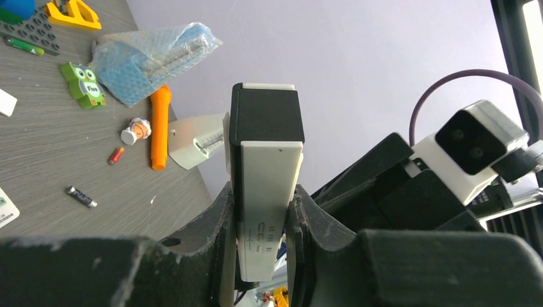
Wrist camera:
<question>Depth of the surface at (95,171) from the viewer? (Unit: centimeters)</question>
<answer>Depth: 40.9 centimeters.</answer>
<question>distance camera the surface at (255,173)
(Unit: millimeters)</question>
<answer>That's 92 millimeters.</answer>
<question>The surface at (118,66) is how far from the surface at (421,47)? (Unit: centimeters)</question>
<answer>About 76.6 centimeters, straight-line.</answer>
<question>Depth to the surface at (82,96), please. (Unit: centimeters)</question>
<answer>About 42.4 centimeters from the camera.</answer>
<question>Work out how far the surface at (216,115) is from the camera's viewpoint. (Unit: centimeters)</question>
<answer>Maybe 69.3 centimeters.</answer>
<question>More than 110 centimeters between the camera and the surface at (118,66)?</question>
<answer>No</answer>
